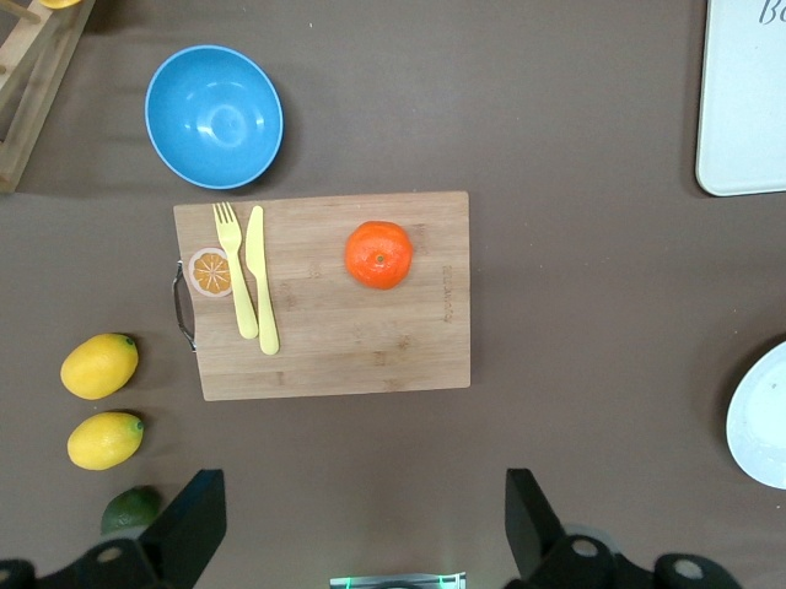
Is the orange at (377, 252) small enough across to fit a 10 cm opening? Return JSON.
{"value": true}
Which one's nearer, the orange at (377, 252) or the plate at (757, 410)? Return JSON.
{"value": "orange"}
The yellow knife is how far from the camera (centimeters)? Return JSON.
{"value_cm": 53.2}
